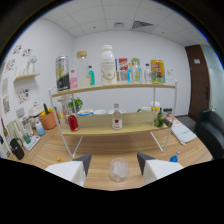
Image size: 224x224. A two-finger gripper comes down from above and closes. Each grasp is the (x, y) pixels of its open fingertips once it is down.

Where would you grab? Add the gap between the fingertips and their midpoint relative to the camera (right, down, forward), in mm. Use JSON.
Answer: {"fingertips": [[172, 154], [179, 158]], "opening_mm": 41, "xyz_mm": [258, 178, 246]}

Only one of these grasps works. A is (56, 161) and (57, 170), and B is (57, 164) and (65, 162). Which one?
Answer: B

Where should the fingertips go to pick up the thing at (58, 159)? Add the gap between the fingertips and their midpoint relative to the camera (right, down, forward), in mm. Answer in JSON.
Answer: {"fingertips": [[57, 165], [65, 161]], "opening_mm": 42, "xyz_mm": [-209, 210, 268]}

